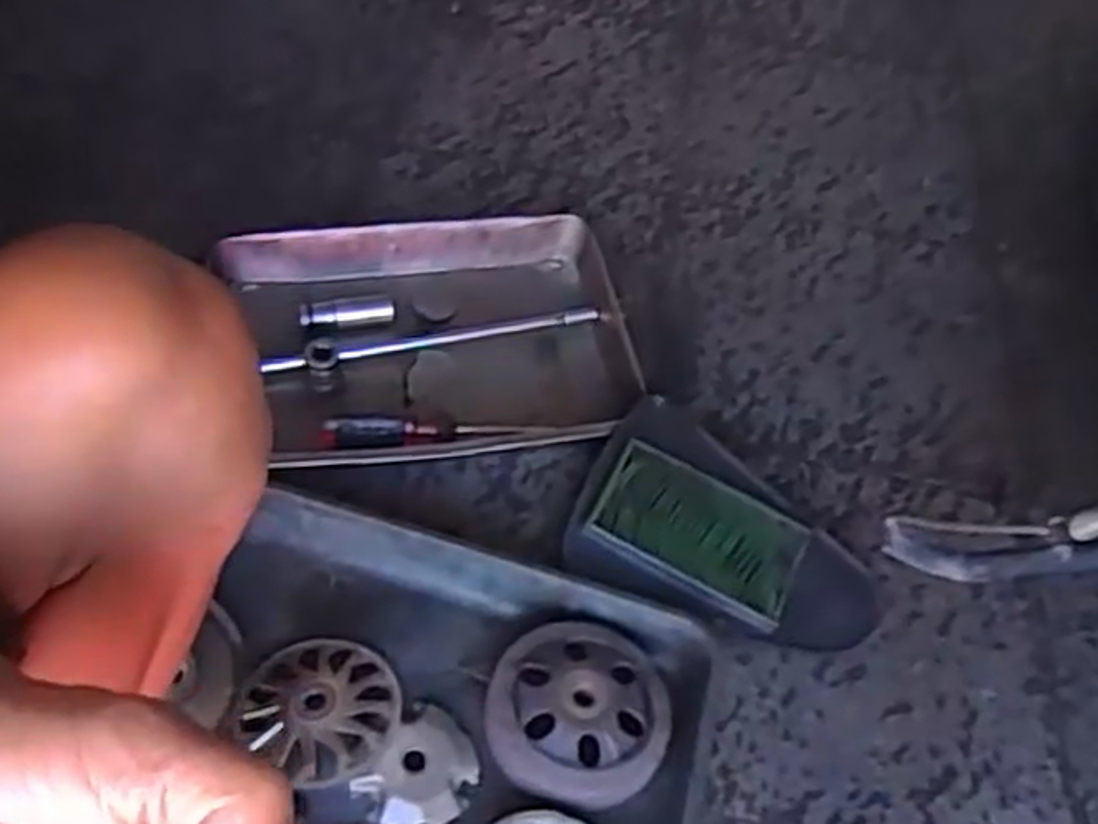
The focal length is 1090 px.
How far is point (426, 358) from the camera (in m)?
0.86
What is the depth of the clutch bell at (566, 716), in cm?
70.3
